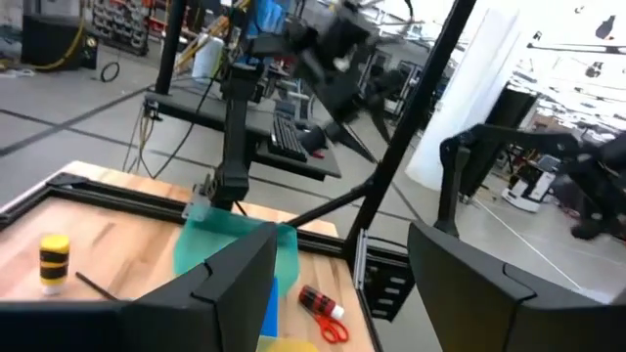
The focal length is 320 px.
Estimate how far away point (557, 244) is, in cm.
428.8
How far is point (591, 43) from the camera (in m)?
4.139
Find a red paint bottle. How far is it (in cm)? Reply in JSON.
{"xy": [316, 301], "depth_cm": 65.8}
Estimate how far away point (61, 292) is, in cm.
51.0
